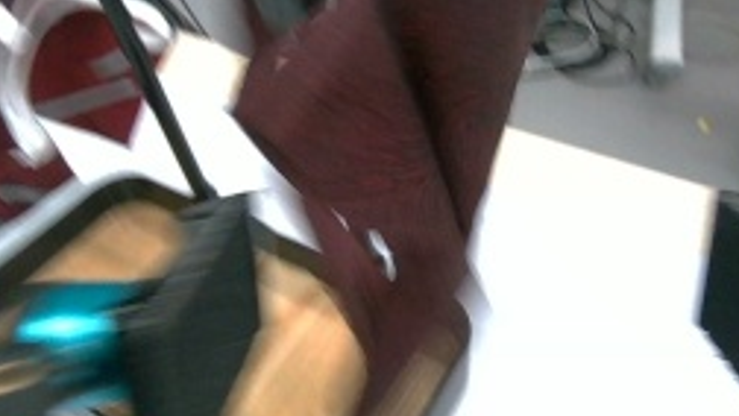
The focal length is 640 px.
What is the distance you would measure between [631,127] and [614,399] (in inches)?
47.67

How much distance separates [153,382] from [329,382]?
7.47 inches

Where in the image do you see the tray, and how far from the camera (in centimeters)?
[277,414], 24.0 centimeters

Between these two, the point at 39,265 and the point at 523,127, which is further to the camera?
the point at 523,127

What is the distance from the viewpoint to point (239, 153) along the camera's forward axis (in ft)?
1.190

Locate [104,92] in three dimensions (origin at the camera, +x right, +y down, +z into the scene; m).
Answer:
(-0.114, -0.050, 0.283)

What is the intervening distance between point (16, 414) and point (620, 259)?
0.272m

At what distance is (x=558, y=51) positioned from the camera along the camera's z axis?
1.521 meters

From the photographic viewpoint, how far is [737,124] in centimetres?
129.4

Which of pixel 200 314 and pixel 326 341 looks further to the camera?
pixel 326 341

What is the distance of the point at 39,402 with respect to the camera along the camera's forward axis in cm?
5.4

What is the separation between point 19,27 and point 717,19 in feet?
5.707

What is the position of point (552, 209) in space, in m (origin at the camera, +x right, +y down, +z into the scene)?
(0.091, 0.001, 0.310)

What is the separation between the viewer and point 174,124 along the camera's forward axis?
10.43 inches

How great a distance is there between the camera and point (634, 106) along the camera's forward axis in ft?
4.490

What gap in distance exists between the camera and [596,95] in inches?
55.70

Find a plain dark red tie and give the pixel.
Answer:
[406,136]

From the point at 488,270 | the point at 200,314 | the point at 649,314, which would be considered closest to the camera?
the point at 200,314

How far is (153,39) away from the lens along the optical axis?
0.257 m
